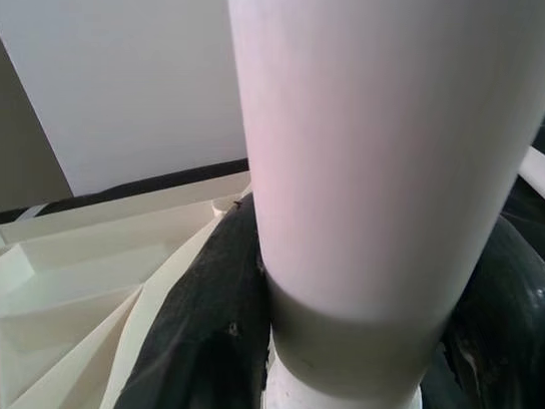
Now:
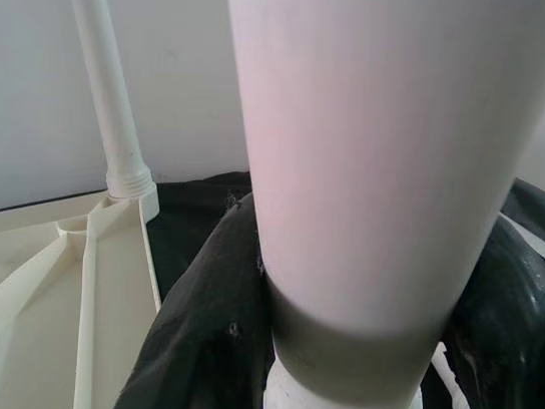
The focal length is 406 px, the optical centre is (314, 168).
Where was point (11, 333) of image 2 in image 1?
hidden
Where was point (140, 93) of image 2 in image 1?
hidden
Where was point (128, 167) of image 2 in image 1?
hidden
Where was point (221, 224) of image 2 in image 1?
on the gripper
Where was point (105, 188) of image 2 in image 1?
hidden
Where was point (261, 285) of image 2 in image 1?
on the gripper
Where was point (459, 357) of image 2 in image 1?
on the gripper
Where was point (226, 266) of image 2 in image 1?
on the gripper
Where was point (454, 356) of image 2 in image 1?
on the gripper
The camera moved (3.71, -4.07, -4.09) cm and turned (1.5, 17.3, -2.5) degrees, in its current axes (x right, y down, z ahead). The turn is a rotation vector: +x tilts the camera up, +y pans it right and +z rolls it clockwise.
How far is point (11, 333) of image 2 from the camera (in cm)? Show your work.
Match in image 1: hidden, so can't triangulate
Depth by eye ≈ 38.9 cm
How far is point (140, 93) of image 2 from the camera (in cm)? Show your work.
Match in image 1: hidden, so can't triangulate
Depth by eye ≈ 49.1 cm
